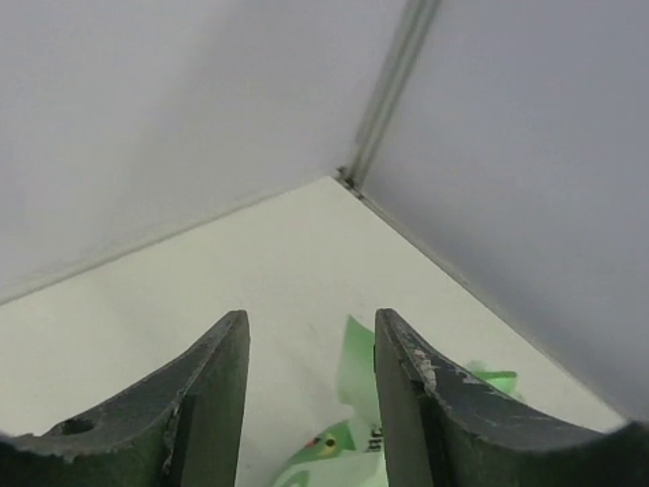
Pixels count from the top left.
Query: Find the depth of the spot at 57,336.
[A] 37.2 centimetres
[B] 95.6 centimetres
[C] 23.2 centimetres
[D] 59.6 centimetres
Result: D
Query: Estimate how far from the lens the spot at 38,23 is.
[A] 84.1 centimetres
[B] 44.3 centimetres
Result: B
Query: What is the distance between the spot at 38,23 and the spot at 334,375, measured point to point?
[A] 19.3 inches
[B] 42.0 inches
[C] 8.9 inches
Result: A
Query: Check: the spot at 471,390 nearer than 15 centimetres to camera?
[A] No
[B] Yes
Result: B
